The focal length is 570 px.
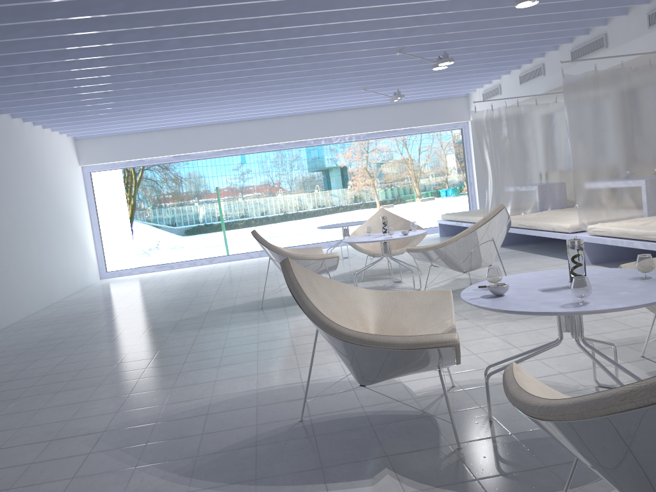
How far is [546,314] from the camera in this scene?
1914mm

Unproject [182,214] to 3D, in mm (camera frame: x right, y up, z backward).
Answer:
(-3013, 642, -11744)

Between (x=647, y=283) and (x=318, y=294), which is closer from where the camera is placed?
(x=647, y=283)

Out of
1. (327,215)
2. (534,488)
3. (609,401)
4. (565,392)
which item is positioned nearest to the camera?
(609,401)

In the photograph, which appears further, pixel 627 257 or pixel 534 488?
pixel 627 257

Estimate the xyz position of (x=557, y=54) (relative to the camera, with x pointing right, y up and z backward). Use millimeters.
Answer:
(2956, 2470, -7313)

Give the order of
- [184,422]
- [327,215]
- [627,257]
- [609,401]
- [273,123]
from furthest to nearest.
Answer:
1. [327,215]
2. [273,123]
3. [627,257]
4. [184,422]
5. [609,401]

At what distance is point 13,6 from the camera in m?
3.92

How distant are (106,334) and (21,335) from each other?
1138 millimetres

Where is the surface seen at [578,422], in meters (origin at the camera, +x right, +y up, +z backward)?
(0.51, -0.36, -1.16)

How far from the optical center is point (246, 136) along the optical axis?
32.9 feet

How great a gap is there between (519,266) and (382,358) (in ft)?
13.9

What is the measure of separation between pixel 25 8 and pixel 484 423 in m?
3.96

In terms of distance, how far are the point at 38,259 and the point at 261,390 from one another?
5589 mm

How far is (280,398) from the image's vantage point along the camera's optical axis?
2.94m

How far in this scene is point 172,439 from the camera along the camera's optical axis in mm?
2585

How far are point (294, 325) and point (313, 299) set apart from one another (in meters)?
2.17

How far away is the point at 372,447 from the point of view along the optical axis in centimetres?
226

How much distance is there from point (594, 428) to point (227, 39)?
4782 millimetres

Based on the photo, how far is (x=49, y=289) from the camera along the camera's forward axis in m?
7.70

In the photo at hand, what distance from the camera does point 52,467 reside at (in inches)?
96.6

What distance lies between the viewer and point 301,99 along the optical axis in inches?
342

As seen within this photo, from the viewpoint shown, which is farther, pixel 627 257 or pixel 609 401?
pixel 627 257
